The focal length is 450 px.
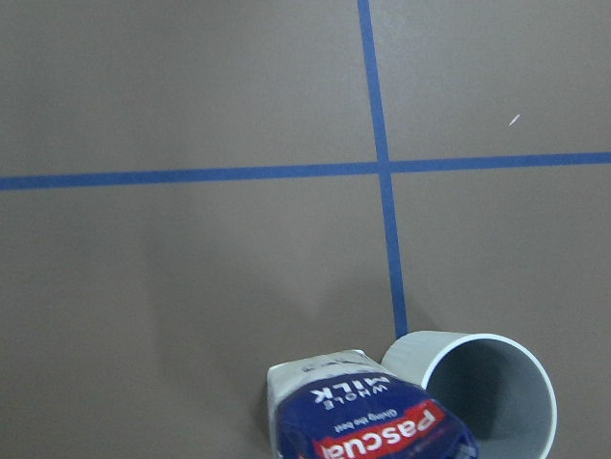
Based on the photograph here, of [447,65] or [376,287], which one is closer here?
[376,287]

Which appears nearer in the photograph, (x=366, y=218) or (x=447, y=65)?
(x=366, y=218)

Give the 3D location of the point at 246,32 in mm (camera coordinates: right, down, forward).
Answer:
(-49, -163, 372)

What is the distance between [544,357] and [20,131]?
445 mm

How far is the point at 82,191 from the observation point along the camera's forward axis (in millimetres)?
338

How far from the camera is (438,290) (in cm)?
35.6

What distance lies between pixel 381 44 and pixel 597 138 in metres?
0.208

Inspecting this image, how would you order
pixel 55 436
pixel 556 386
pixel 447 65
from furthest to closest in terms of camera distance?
pixel 447 65, pixel 556 386, pixel 55 436

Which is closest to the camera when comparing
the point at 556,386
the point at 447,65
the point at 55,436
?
the point at 55,436

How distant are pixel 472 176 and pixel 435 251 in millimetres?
72

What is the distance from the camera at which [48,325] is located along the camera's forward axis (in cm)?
32.1

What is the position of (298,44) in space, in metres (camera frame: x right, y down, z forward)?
(-0.006, -0.154, 0.376)

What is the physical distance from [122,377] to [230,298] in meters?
0.094

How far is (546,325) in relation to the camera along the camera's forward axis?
1.186ft

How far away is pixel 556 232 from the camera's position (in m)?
0.375

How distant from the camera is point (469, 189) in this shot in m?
0.373

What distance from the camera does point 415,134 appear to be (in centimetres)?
37.5

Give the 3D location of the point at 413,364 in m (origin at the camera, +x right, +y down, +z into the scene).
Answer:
(0.066, 0.081, 0.271)

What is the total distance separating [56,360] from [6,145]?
0.165 meters

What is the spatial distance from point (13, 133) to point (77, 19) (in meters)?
0.104

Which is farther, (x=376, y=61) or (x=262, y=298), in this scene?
(x=376, y=61)

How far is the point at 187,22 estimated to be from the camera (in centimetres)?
36.8

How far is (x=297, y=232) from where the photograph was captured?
351 mm
